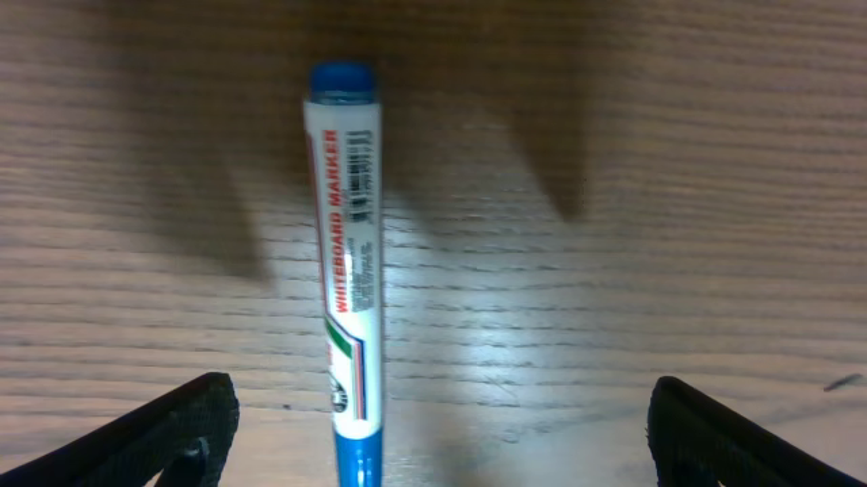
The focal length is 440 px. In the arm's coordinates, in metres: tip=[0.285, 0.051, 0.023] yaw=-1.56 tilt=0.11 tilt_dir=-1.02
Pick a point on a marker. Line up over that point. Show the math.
Marker: at (342, 106)
Spot straight below the gripper: (422, 312)
Gap right in the picture ≈ -0.017 m
Gap up in the picture ≈ 0.059 m
Picture right, in the arm's axes = (cos(yaw), sin(yaw)) = (cos(-1.56), sin(-1.56)) = (0.011, -1.000)
Picture up, in the arm's axes = (-sin(yaw), cos(yaw)) = (1.000, 0.011)
Move = gap right · picture right + gap up · picture up = -0.017 · (0.011, -1.000) + 0.059 · (1.000, 0.011) = (0.059, 0.018) m
New position = tip + move = (0.285, 0.051) + (0.059, 0.018) = (0.344, 0.069) m
Distance to move = √(0.059² + 0.018²) = 0.062 m
Lined up before moving (within 0.02 m)? 0.062 ≥ 0.02, so no
